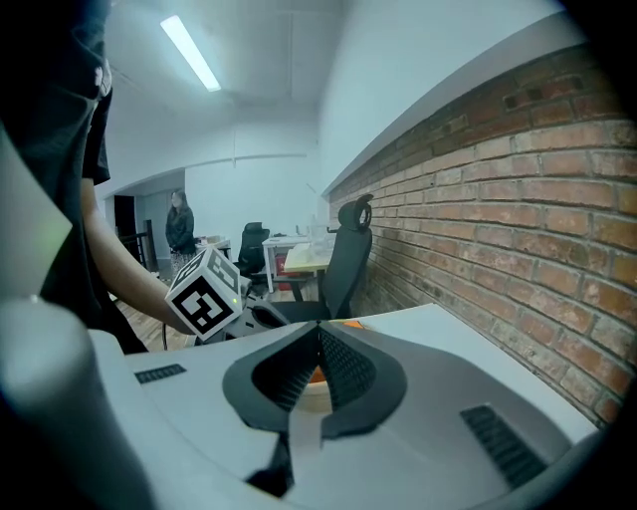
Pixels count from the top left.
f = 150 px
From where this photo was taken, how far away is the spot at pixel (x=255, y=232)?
230.2 cm
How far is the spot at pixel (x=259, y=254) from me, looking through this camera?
221.8 cm
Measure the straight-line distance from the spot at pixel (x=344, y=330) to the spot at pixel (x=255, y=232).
247.8 cm
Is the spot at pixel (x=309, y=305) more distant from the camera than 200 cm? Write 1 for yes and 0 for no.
0
